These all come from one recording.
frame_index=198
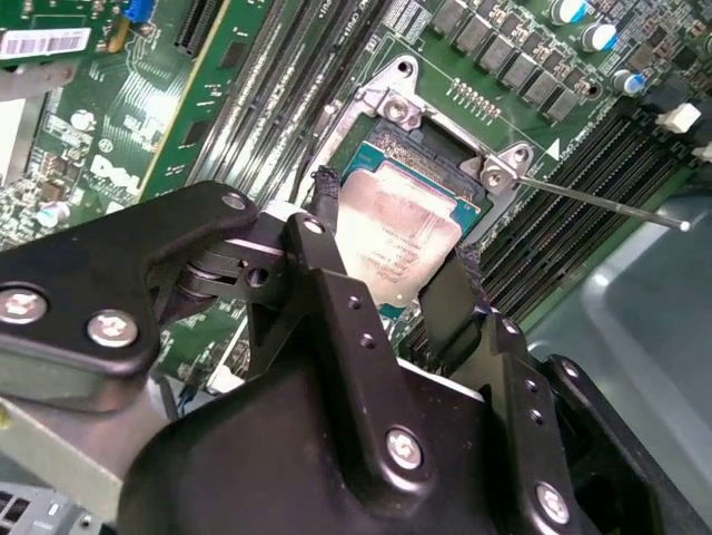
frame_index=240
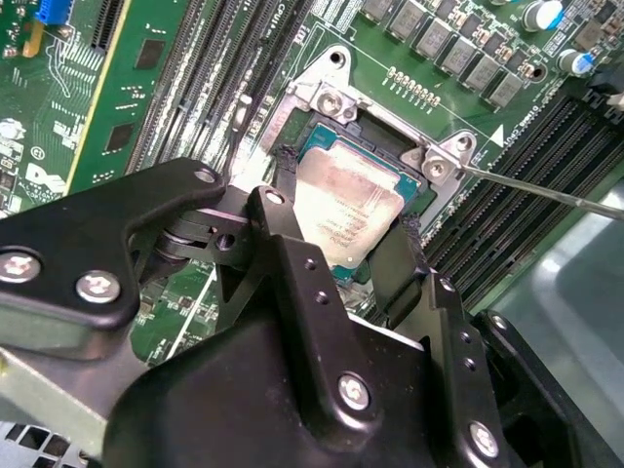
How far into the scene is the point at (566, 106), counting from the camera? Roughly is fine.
Its depth is about 13 cm.
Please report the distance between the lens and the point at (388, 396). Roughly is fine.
It's about 7 cm away.
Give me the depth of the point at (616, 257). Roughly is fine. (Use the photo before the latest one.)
I'd estimate 19 cm.
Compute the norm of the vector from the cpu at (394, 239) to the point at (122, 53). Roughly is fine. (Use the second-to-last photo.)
Close to 12 cm.
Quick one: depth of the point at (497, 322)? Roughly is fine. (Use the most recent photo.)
Estimated at 12 cm.
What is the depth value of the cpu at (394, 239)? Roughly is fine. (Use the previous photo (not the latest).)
Close to 15 cm.
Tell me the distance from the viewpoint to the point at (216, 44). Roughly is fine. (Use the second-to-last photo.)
That's 13 cm.
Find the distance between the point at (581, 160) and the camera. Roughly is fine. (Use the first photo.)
I'd say 17 cm.
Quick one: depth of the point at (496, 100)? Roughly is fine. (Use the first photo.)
The camera is 16 cm from the point at (496, 100).
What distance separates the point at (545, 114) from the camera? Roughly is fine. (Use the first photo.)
Around 16 cm.
